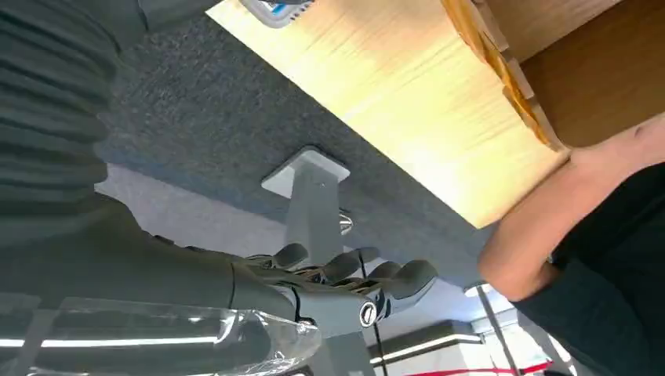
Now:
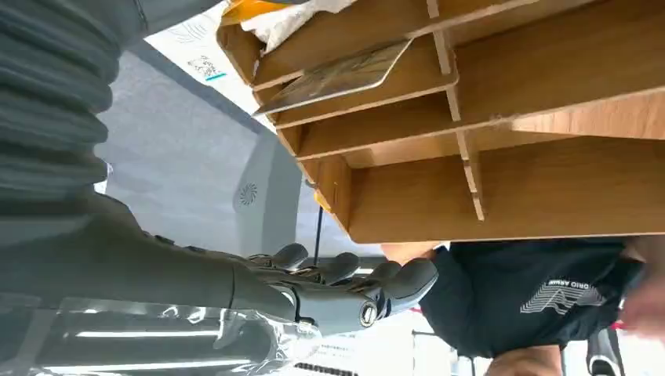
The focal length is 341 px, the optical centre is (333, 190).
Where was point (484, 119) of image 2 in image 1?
out of view
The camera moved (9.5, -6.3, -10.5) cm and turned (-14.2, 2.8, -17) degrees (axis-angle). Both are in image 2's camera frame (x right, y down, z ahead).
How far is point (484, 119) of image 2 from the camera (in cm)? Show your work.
Same point in image 1: out of view, so can't triangulate
Estimated depth ≈ 16.2 cm
